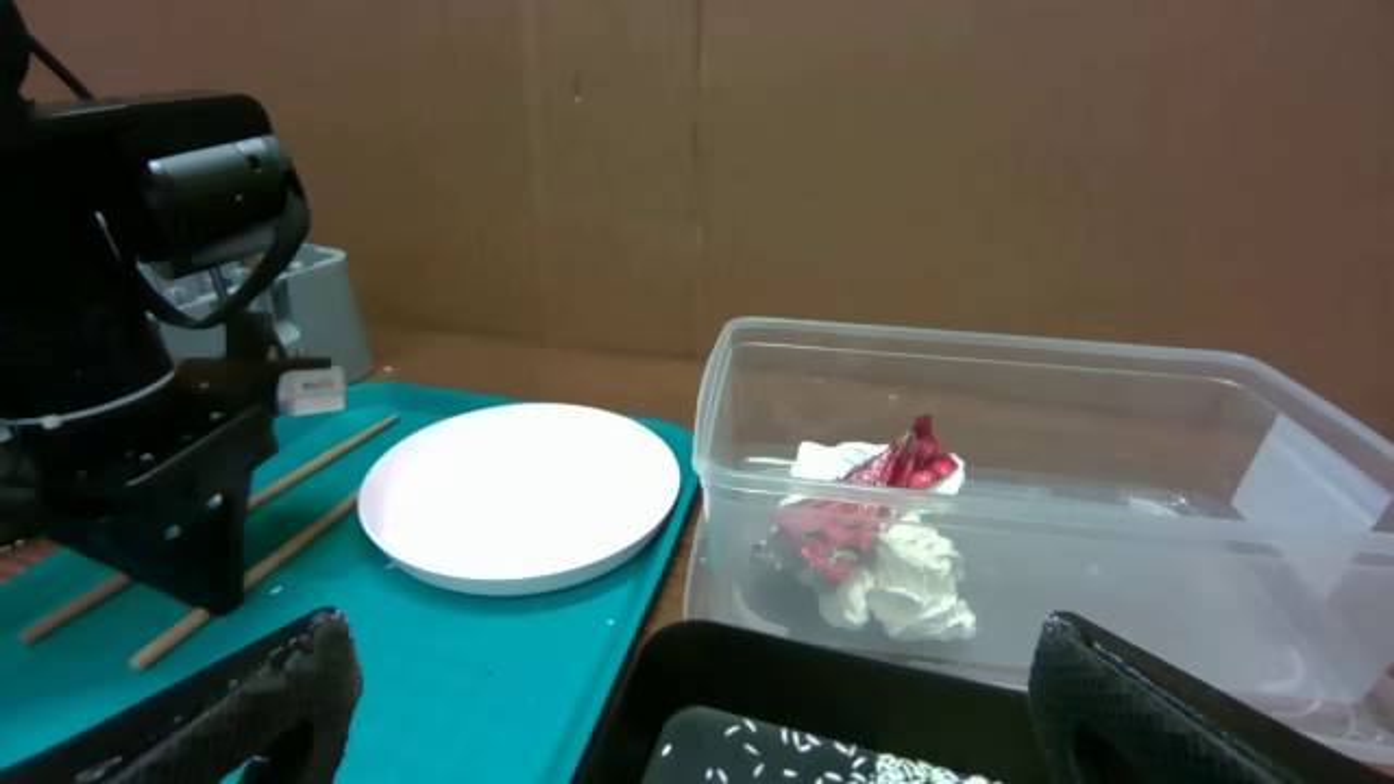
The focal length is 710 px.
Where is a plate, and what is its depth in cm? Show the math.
Location: (519, 497)
Opposite edges: (360, 499), (674, 499)
Apparent size = 674 - 360 = 314 px
Physical size ≈ 17.7 cm
Distance = focal length · physical size / apparent size = 710 · 17.7 / 314 = 40.0 cm
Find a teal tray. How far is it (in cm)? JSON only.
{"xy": [491, 671], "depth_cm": 31.6}
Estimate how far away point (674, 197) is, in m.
0.590
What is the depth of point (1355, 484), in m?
0.324
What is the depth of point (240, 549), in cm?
33.5
